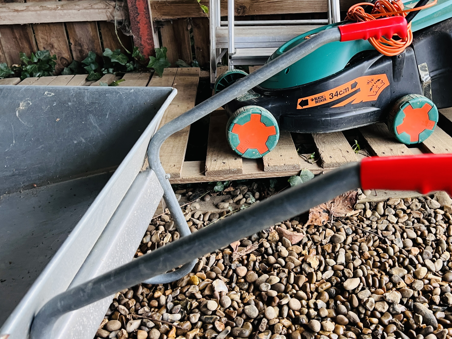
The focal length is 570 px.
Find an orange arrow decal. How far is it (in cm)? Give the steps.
Position in the image: (347, 89)
Opposite edges: (297, 106), (388, 82)
Span in the image = √((388 - 297)² + (106 - 82)²) = 94 px
Real span ≈ 17.9 cm
Distance = focal length × real span / span in the image = 570 × 17.9 / 94 = 108.5 cm
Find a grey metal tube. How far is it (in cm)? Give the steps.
Position in the image: (198, 245)
Opposite edges: (33, 323), (358, 171)
Span in the image = √((358 - 33)² + (323 - 171)²) = 359 px
Real span ≈ 32.6 cm
Distance = focal length × real span / span in the image = 570 × 32.6 / 359 = 51.8 cm
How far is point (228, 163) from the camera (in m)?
1.095
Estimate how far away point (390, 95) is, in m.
1.125
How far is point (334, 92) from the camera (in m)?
1.069
